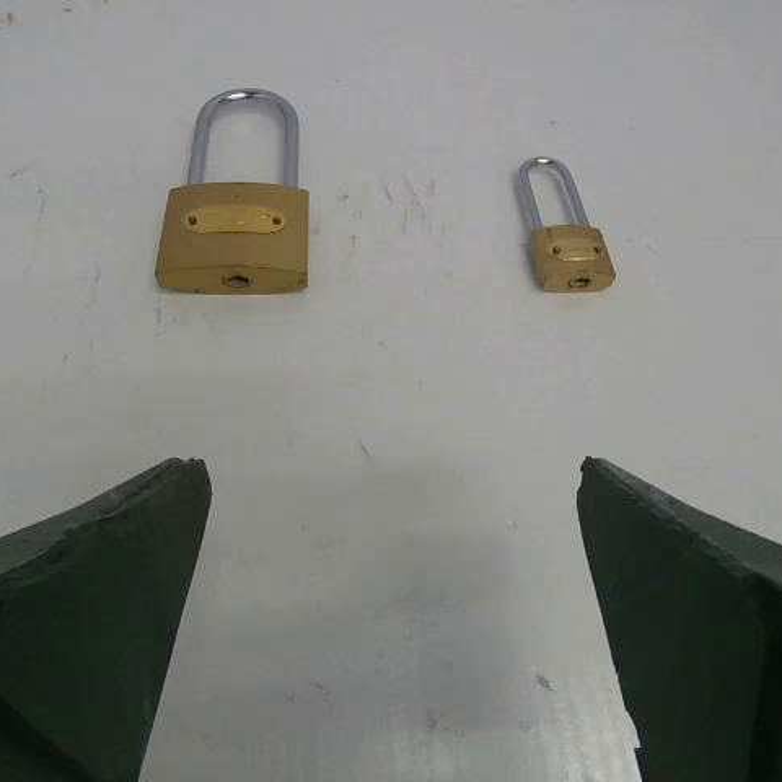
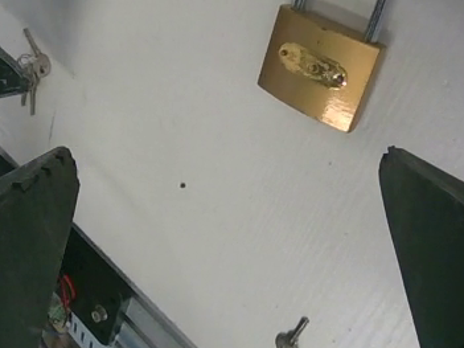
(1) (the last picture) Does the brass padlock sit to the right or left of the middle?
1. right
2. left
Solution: 1.
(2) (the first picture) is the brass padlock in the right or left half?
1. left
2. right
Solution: 1.
